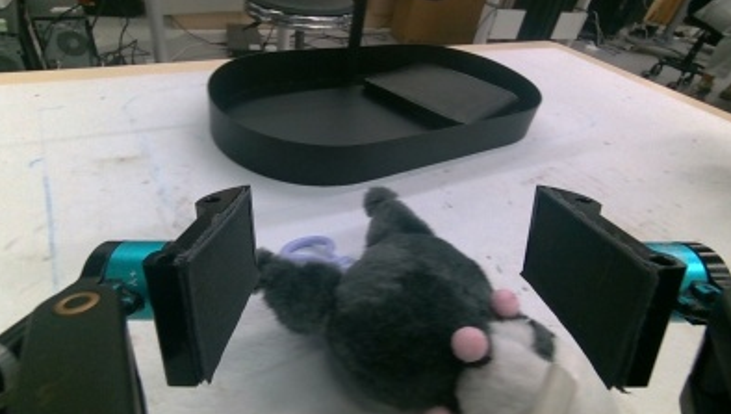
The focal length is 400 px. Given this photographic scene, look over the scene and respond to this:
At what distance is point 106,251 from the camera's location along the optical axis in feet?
0.25

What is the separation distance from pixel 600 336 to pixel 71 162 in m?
0.28

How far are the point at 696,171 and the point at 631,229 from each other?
0.15m

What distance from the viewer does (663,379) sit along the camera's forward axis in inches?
7.28

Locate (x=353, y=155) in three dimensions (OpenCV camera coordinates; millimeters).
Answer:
(-8, -32, 249)

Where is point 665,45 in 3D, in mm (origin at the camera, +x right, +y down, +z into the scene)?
(2280, -1230, 3097)

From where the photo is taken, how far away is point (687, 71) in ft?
9.28

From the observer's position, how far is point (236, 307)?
0.09 meters

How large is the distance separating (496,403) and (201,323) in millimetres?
90

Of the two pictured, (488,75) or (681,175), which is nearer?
(681,175)

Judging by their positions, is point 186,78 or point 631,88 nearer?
point 186,78

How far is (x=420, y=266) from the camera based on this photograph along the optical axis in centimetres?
14.1

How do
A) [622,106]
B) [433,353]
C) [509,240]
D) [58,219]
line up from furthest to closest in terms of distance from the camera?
1. [622,106]
2. [509,240]
3. [58,219]
4. [433,353]

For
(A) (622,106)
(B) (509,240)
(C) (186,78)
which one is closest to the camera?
(B) (509,240)

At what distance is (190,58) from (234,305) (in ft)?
6.80

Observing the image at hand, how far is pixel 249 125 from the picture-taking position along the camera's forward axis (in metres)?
0.30

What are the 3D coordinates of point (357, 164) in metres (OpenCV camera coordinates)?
(-0.005, -0.027, 0.254)

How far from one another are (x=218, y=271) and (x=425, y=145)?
217 millimetres

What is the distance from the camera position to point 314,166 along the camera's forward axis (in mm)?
246

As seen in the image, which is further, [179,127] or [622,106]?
[622,106]

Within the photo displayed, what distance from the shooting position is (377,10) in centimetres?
240.3

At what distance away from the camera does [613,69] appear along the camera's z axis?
0.58 meters

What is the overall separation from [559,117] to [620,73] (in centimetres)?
25.7
